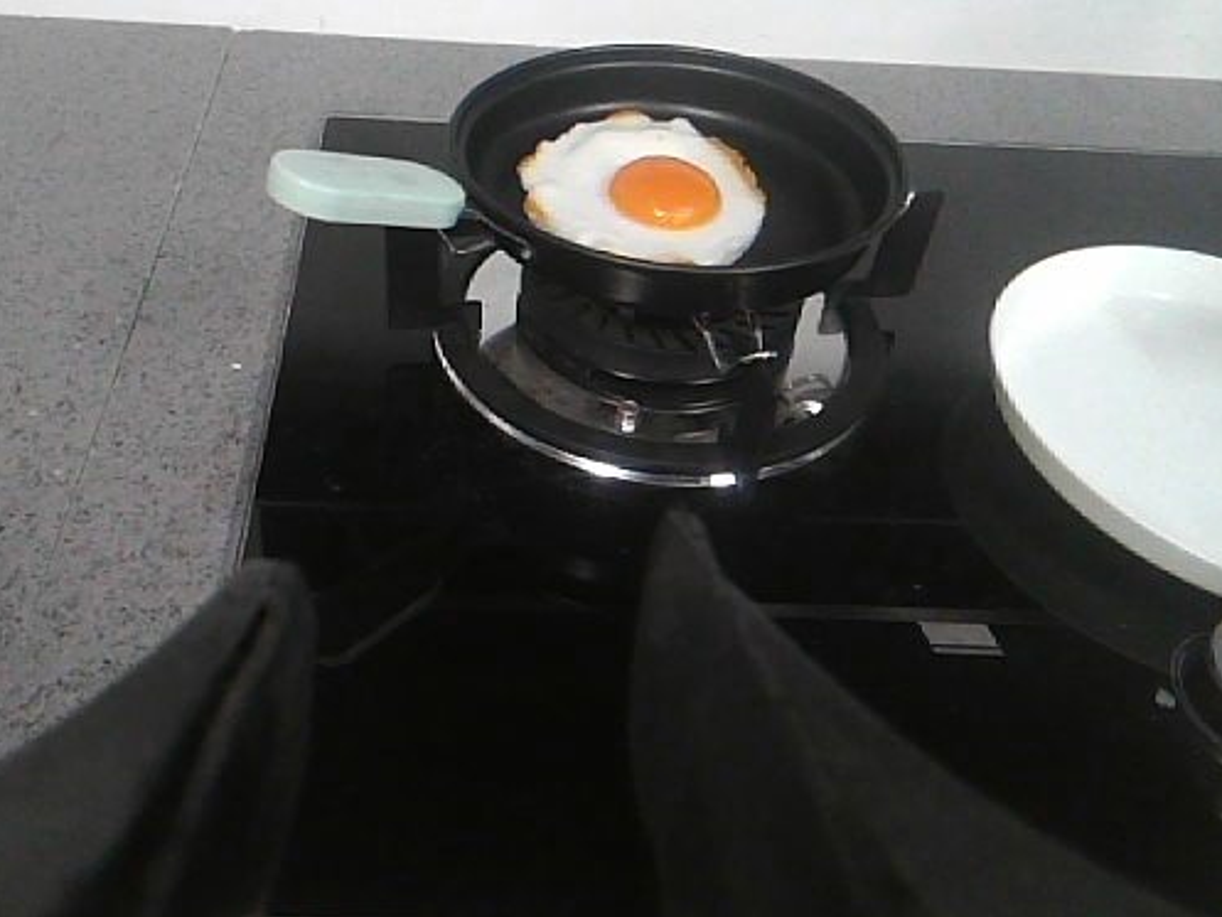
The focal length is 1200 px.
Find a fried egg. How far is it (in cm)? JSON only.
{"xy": [630, 183], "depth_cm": 43.5}
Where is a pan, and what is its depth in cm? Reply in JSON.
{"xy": [827, 158], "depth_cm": 46.2}
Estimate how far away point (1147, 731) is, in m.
0.357
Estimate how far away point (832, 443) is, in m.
0.436
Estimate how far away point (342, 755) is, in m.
0.338
